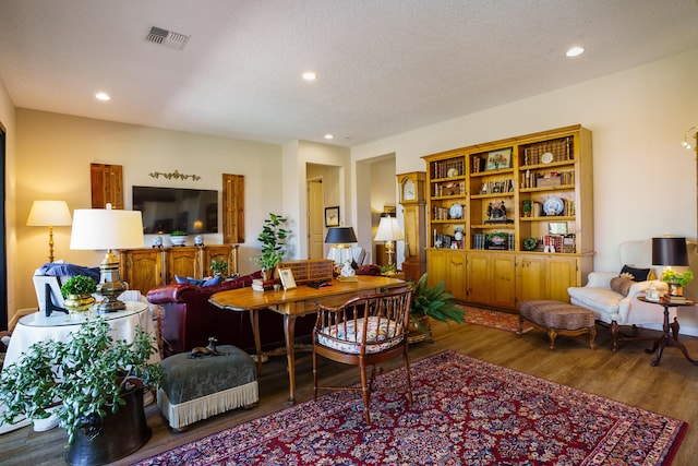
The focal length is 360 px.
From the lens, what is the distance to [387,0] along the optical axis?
2783 millimetres

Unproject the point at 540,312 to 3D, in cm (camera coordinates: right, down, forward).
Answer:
(193, 80, 360)

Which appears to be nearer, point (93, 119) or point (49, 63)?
point (49, 63)

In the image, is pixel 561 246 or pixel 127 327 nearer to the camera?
pixel 127 327

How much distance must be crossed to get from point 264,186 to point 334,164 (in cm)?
158

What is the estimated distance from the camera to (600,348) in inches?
137

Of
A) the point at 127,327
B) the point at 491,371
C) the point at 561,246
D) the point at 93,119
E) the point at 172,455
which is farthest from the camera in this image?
the point at 93,119

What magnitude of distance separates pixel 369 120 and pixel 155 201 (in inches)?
155

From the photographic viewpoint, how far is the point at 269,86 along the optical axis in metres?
4.46

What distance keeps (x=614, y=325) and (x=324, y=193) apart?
6307 mm

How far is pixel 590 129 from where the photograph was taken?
4.52 meters

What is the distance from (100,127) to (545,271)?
698cm

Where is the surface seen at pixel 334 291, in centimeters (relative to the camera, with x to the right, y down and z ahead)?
(-11, 44, 269)

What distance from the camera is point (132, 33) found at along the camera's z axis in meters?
3.15

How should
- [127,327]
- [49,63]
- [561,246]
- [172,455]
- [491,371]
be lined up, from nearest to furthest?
[172,455] → [127,327] → [491,371] → [49,63] → [561,246]

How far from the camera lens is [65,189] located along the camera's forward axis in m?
5.49

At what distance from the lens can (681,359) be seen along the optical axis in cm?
316

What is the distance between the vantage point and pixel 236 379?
2355mm

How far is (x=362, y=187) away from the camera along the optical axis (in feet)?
26.6

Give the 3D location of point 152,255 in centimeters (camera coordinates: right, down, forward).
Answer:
(-315, 37, 571)

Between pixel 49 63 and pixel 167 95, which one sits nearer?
pixel 49 63

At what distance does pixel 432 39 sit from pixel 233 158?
15.9ft

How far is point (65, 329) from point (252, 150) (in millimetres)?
5646
